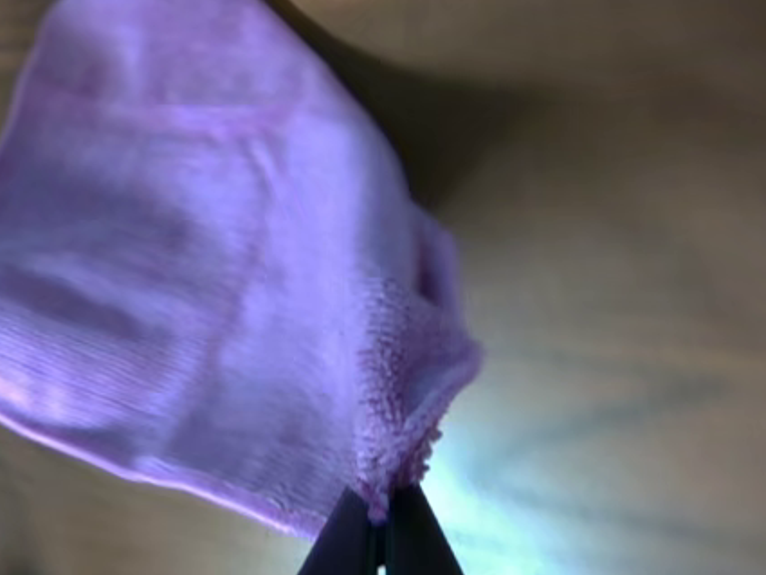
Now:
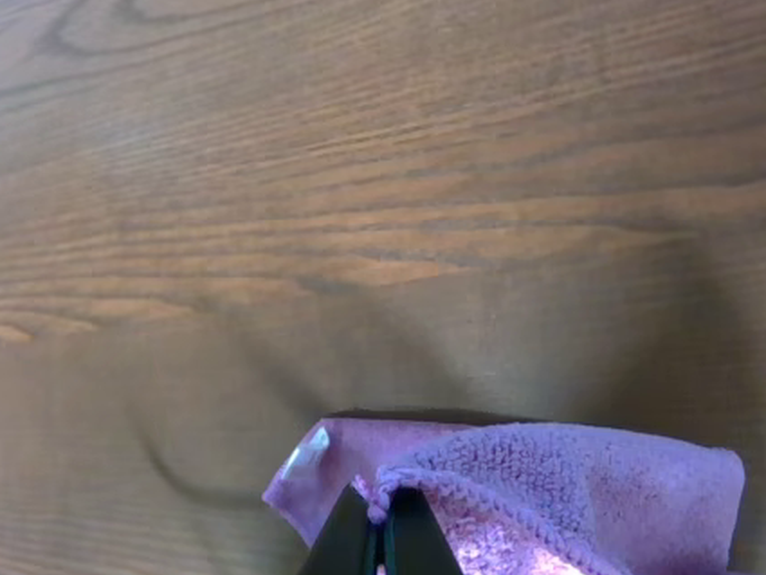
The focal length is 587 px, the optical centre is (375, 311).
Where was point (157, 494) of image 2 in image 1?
hidden
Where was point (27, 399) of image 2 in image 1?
out of view
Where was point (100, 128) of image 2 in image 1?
out of view
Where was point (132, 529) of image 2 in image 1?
hidden
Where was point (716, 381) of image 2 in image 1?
[636, 97]
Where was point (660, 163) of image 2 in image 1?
out of view
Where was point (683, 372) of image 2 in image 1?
[605, 89]
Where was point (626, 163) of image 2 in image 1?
out of view
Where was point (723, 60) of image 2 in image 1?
out of view
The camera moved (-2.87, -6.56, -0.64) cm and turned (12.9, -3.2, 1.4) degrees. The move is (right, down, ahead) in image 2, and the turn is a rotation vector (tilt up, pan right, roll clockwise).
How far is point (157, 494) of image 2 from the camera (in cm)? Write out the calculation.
Match in image 1: hidden, so can't triangulate
Depth by eye ≈ 37.0 cm
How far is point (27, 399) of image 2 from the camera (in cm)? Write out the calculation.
Match in image 1: out of view, so can't triangulate
Depth by eye ≈ 43.4 cm
